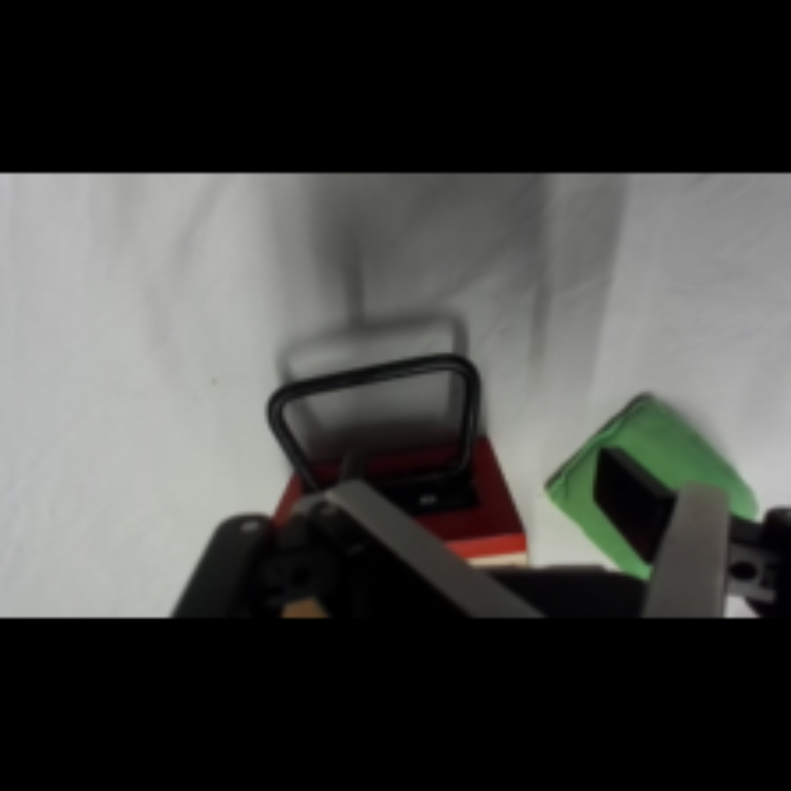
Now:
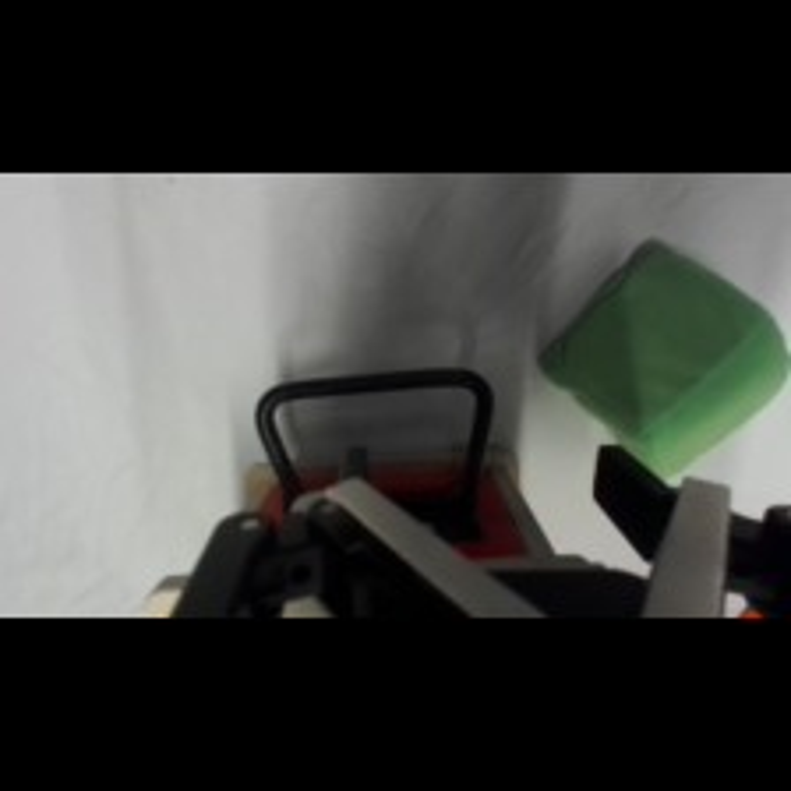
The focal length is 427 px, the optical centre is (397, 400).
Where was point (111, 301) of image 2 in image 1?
[177, 471]
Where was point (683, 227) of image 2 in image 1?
[674, 380]
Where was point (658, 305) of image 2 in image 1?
[646, 461]
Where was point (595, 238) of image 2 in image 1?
[592, 394]
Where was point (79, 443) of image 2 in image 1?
[168, 564]
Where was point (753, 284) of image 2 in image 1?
[737, 417]
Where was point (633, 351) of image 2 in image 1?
hidden
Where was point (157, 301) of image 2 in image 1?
[215, 468]
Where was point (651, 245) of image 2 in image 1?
[644, 398]
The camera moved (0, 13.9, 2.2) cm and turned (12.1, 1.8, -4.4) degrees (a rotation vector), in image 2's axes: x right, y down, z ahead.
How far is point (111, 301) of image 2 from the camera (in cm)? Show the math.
Same point in image 1: (177, 471)
Lens distortion: small
Corrected for the turn = (177, 471) rotated by (-12.1, -1.8, 4.4) degrees = (138, 551)
Disparity in y = 551 - 301 = 250 px
Pixels from centre = 551 - 400 = 151 px
Depth = (focal length × move down - pixels from centre × move ahead) / disparity = (427 × 13.9 - 151 × 2.2) / 250 = (5935.3 - 332.2) / 250 = 5603.1 / 250 = 22.4 cm
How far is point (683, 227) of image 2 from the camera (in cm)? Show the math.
Same point in image 1: (674, 380)
Lens distortion: small
Corrected for the turn = (674, 380) rotated by (-12.1, -1.8, 4.4) degrees = (657, 491)
Disparity in y = 491 - 227 = 264 px
Pixels from centre = 491 - 400 = 91 px
Depth = (focal length × move down - pixels from centre × move ahead) / disparity = (427 × 13.9 - 91 × 2.2) / 264 = (5935.3 - 200.2) / 264 = 5735.1 / 264 = 21.7 cm
